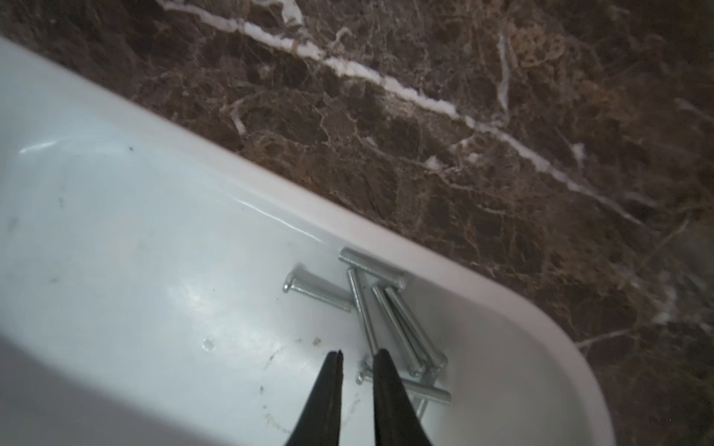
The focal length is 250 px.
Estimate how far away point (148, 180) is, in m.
0.115
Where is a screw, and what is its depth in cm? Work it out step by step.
Position in the image: (296, 284)
Opposite edges: (285, 280), (346, 299)
Span in the image = sqrt((346 - 285)**2 + (299 - 280)**2) = 64 px
Real span ~ 3.1 cm
Distance = focal length * real span / span in the image = 250 * 3.1 / 64 = 12.1 cm
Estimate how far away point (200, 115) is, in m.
0.117
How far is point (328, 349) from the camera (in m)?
0.120
